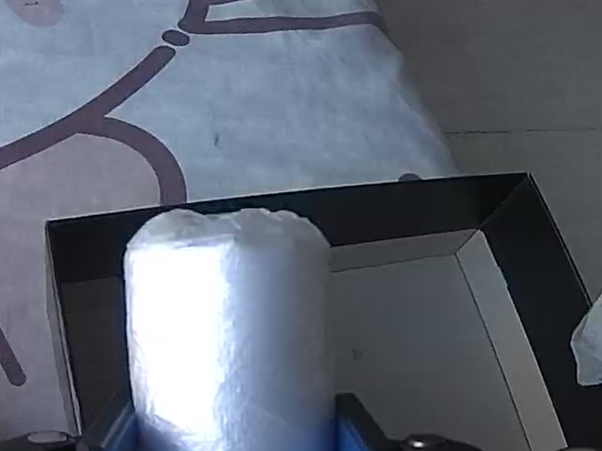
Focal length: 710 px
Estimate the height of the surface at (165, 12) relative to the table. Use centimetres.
0.0
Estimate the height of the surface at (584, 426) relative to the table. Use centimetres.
3.8
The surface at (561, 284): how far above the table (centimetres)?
5.8
